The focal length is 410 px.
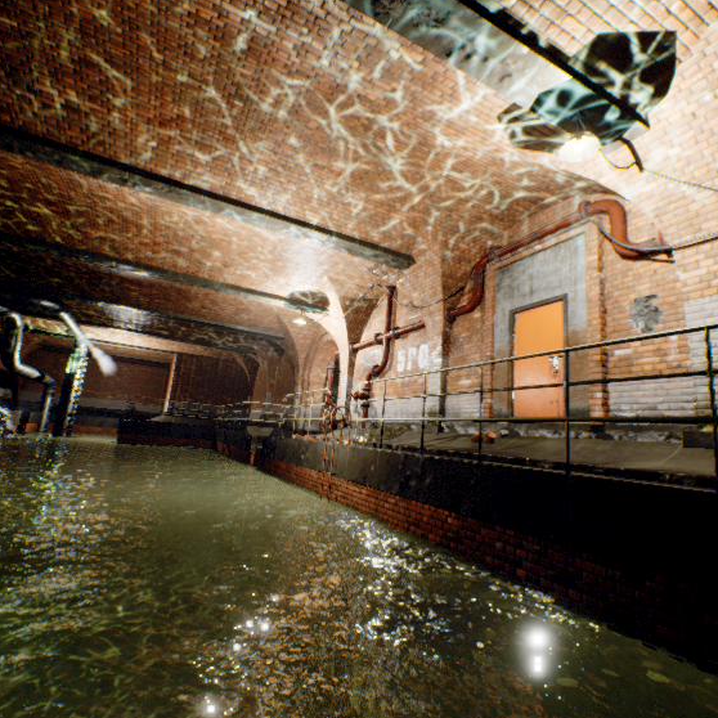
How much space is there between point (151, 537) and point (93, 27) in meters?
19.8

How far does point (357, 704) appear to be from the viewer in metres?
6.88

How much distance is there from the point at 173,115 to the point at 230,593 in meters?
12.4

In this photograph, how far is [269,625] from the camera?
33.0 feet

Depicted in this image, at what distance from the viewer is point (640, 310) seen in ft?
20.1

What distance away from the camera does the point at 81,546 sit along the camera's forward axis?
56.3 feet

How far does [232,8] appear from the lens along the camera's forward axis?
445cm

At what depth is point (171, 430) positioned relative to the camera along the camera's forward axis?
2260 centimetres

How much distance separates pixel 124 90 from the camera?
5783mm

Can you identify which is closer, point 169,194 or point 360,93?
point 360,93

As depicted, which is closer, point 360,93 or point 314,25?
point 314,25

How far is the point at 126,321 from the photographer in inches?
757

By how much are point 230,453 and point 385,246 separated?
45.6 ft

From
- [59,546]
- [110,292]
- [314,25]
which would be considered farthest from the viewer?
[59,546]

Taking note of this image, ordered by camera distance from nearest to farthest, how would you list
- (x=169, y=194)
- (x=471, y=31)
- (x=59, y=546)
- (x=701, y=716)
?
(x=701, y=716)
(x=471, y=31)
(x=169, y=194)
(x=59, y=546)

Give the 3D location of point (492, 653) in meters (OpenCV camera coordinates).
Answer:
(1.50, 3.32, 4.72)

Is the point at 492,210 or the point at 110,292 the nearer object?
the point at 492,210

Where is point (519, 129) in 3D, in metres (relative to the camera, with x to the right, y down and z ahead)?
(2.21, -3.19, 5.75)

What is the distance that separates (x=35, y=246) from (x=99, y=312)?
8.56m

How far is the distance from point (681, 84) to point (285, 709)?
11051mm

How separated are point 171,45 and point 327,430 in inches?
430

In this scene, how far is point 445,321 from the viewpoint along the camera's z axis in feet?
32.1

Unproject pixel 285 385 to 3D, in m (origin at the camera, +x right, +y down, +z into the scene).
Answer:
(-3.83, 1.34, 21.03)
